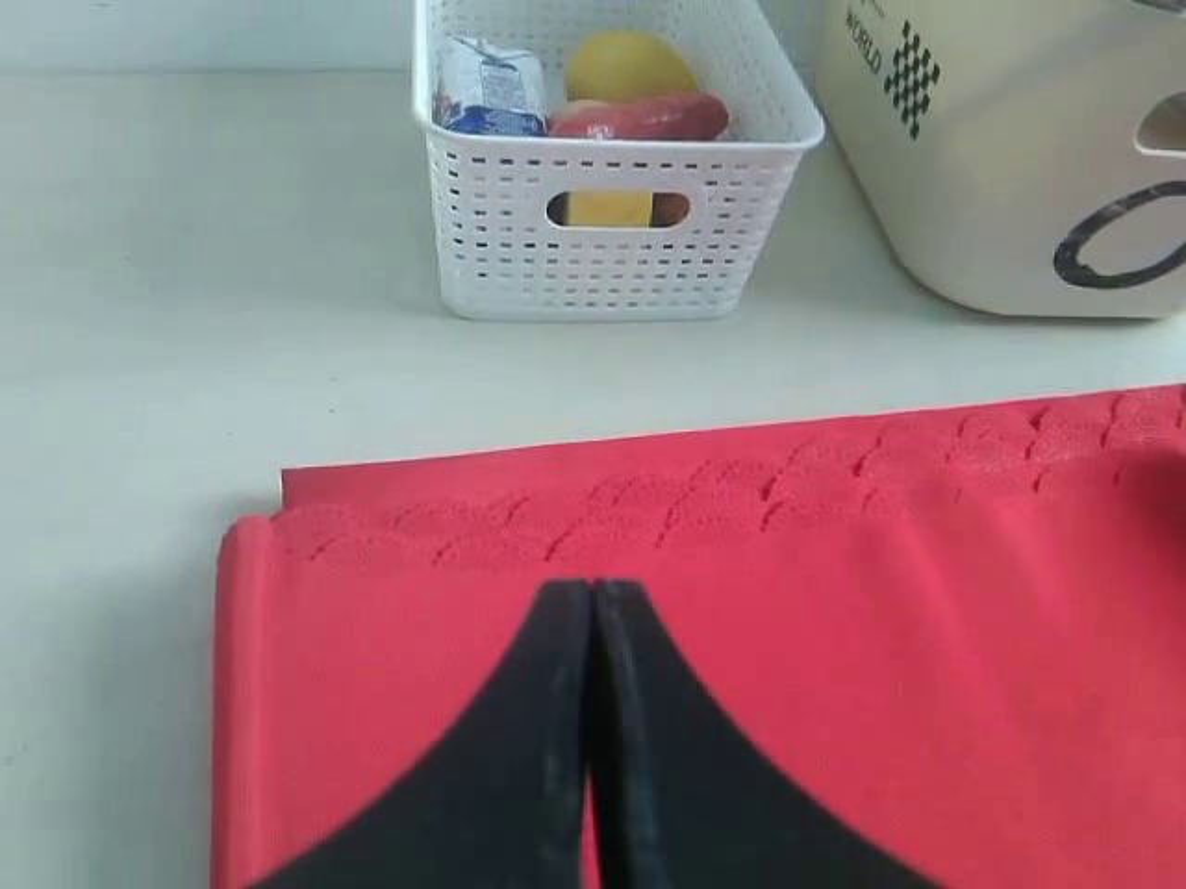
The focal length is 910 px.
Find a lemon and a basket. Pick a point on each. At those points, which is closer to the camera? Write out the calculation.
Lemon: at (619, 65), depth ≈ 42.2 cm
Basket: at (512, 267), depth ≈ 35.0 cm
Depths: 35.0 < 42.2
Closer to the camera: basket
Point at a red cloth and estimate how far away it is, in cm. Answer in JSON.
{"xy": [929, 602], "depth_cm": 30.0}
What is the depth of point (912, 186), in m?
0.407
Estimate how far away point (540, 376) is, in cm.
35.4
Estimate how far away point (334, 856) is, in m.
0.061
